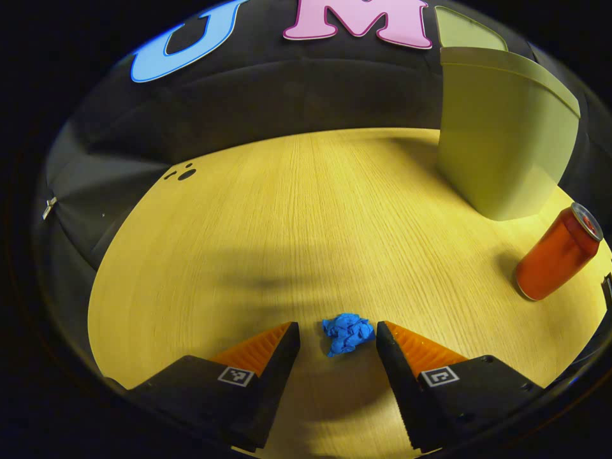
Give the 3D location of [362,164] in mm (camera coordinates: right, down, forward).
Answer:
(90, -122, 312)

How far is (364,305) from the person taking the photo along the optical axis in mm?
146

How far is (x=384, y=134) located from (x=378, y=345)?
0.489 meters

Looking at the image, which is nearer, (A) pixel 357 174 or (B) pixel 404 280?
(B) pixel 404 280

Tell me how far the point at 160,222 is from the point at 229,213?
0.149 metres

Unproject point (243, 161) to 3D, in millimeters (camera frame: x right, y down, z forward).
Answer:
(-130, -156, 385)

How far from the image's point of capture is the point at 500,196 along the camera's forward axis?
0.535ft

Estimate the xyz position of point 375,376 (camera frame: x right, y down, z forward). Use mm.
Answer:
(43, 116, 101)

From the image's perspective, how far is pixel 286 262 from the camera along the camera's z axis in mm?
191

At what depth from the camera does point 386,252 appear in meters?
0.182

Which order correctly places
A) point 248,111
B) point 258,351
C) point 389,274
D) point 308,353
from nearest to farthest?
1. point 258,351
2. point 308,353
3. point 389,274
4. point 248,111

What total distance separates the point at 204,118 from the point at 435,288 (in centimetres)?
57.1

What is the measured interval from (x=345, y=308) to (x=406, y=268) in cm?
7.0

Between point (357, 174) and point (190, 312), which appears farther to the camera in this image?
point (357, 174)

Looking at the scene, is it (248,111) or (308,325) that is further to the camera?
(248,111)

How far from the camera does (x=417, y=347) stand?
84mm

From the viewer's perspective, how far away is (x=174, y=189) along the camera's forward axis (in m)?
0.371

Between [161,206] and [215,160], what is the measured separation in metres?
0.179

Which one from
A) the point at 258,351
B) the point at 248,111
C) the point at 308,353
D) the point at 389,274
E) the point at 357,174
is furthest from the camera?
the point at 248,111

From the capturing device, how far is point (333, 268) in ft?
0.585

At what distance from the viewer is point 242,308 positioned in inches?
6.32

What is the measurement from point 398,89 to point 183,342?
640 millimetres

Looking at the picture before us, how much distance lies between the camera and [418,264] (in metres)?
0.165
